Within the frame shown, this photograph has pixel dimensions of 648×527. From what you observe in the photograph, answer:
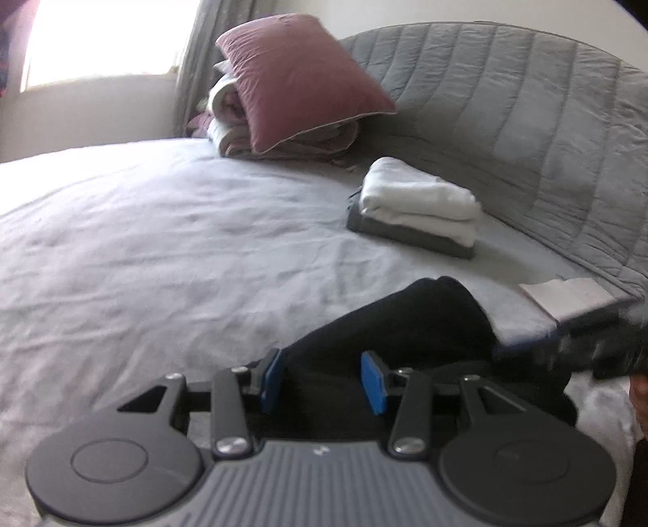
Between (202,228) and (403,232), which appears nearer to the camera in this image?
(202,228)

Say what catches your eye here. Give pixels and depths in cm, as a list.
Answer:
- wrinkled pale grey sheet (161, 243): 29.7 cm
- quilted grey padded headboard (506, 101): 59.7 cm
- dusty-pink pillow (299, 77): 67.7 cm

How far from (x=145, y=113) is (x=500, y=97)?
228.5 cm

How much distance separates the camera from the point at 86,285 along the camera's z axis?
0.204 m

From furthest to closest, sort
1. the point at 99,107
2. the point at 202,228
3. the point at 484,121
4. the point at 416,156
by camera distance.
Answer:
the point at 99,107 > the point at 416,156 > the point at 484,121 > the point at 202,228

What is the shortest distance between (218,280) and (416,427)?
222mm

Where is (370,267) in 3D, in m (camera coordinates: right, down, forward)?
(0.055, -0.019, 0.331)

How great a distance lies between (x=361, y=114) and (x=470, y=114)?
315 millimetres

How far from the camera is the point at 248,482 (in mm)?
47

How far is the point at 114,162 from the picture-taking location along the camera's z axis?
65.9cm

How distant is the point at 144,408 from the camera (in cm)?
7.2

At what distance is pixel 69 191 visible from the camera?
41.2 centimetres

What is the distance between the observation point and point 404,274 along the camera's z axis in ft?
1.092

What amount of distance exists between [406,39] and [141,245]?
119.3 centimetres

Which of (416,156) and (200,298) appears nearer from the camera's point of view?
(200,298)

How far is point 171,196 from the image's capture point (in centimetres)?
44.0

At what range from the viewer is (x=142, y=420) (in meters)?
0.060

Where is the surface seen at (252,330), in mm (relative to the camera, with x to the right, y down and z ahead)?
(-47, 31, 202)
